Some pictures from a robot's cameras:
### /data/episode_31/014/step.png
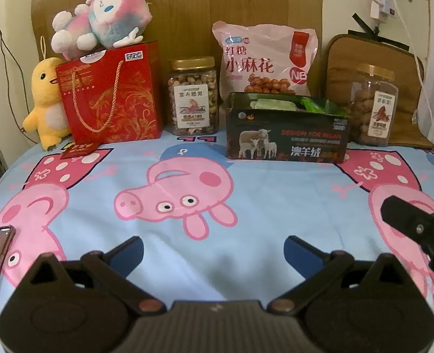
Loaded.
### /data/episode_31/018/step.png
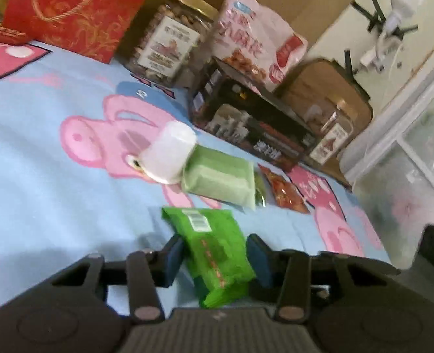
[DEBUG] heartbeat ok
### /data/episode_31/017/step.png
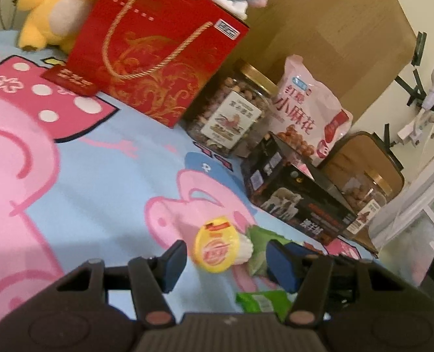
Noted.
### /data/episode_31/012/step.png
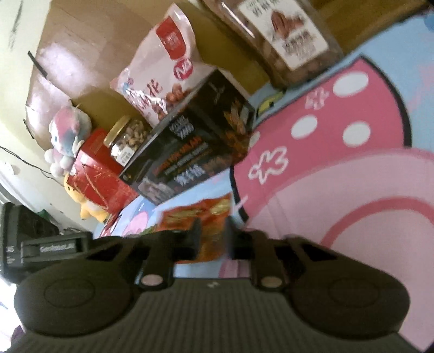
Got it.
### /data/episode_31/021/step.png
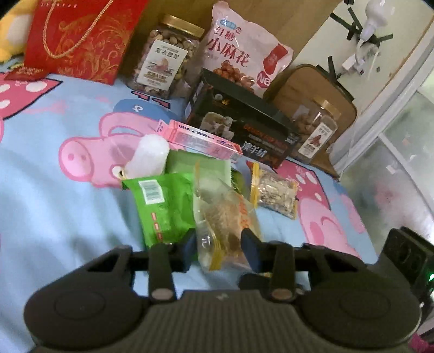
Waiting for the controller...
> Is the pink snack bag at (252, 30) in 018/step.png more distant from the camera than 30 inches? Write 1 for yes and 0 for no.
0
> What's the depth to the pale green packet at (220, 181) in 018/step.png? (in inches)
8.6
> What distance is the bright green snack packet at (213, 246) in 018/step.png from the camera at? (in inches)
6.2
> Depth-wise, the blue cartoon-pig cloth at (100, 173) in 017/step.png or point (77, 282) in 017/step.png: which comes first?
point (77, 282) in 017/step.png
